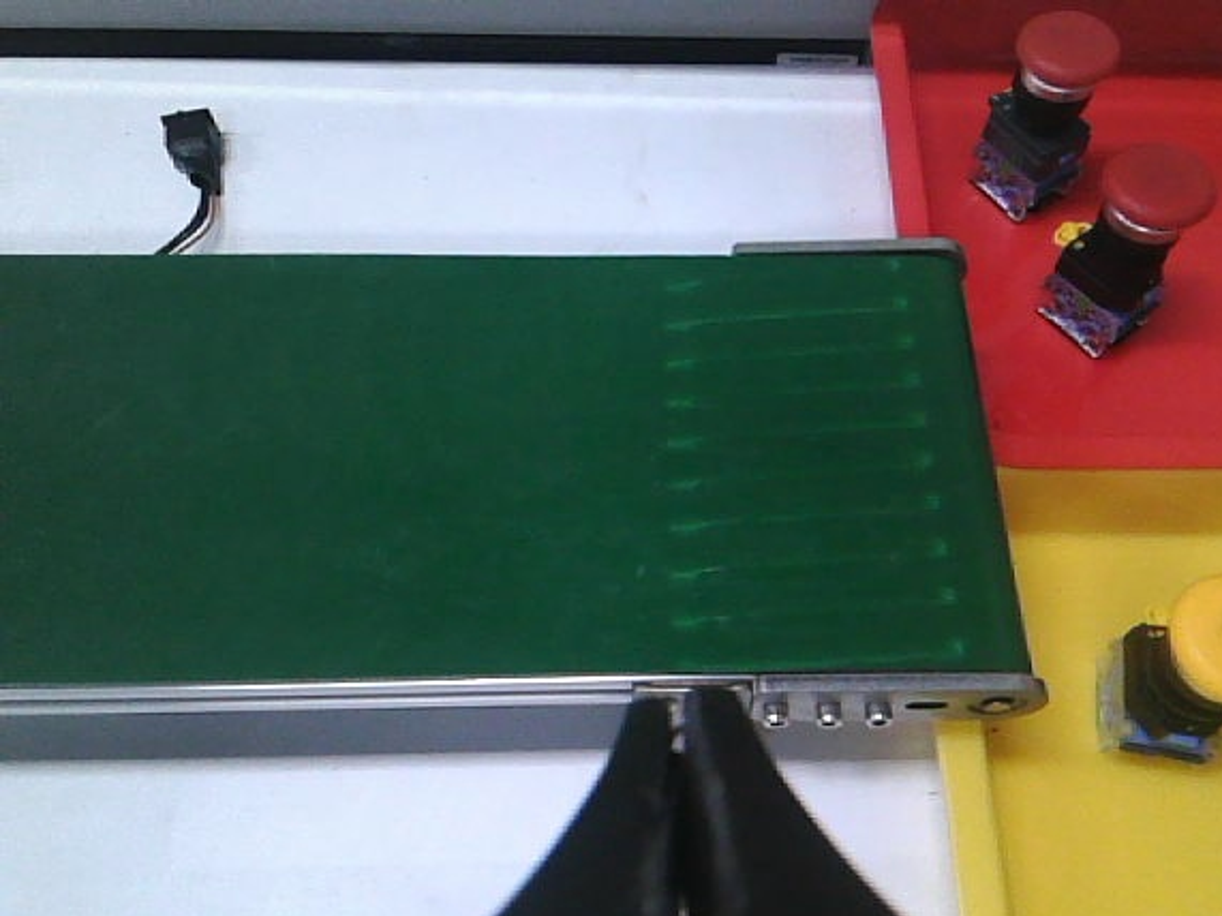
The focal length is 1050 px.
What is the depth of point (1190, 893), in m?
0.326
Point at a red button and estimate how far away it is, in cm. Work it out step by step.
Pixel: (1066, 48)
Edge pixels: (1017, 50), (1118, 50)
Span in the image = 1118 - 1017 = 101 px
Actual span ≈ 3.7 cm
Depth = focal length * actual span / span in the image = 1050 * 3.7 / 101 = 38.5 cm
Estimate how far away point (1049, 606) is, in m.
0.372
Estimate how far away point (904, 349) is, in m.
0.339
